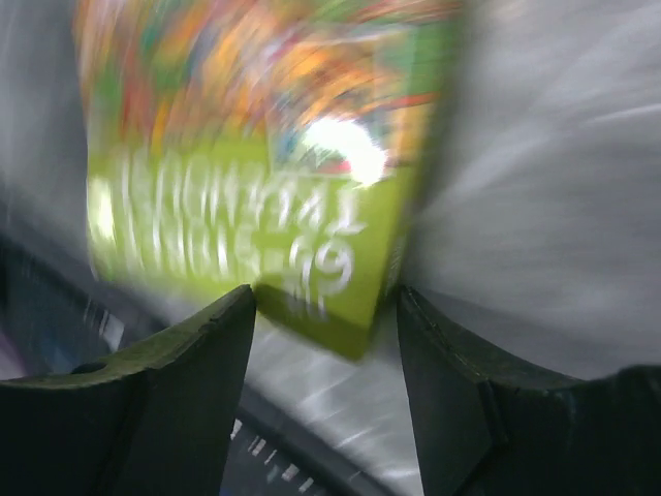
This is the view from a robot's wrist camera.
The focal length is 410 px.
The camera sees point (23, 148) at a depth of 0.24 meters.
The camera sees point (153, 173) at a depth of 0.15 meters.
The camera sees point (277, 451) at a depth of 0.22 meters.
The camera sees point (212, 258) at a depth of 0.15 meters.
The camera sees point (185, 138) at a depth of 0.14 meters.
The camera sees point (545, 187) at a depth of 0.12 meters.
